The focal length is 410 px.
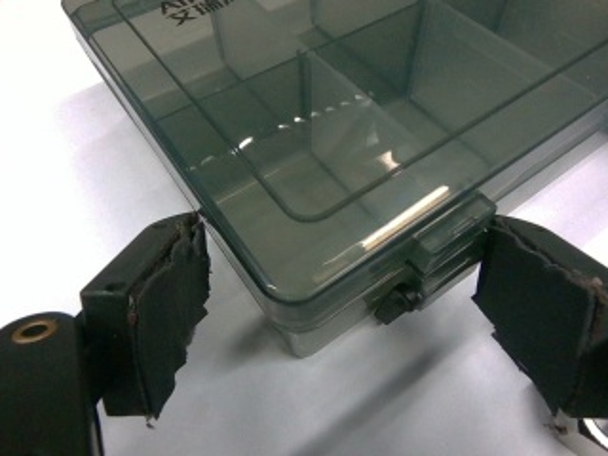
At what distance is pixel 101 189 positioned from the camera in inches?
5.81

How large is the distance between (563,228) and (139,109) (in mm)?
133

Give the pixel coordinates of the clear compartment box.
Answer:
[358, 143]

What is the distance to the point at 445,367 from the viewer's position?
0.110 meters

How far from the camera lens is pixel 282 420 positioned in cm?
10.4

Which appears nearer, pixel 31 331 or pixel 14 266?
pixel 31 331

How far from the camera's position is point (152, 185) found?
0.148 meters

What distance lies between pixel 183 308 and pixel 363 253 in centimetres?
3.7

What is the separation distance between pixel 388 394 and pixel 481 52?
0.345ft

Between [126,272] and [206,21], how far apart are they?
0.086 meters

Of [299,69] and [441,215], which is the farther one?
[299,69]

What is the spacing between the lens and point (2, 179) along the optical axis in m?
0.152

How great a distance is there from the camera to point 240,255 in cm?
8.4

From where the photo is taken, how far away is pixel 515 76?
0.396 feet

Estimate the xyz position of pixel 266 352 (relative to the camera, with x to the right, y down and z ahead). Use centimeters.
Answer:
(-1.0, 3.4, 11.4)

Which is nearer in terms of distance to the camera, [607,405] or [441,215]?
[607,405]

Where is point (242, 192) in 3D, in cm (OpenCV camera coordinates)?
(-1.3, -0.7, 8.7)

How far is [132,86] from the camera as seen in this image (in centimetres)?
11.1
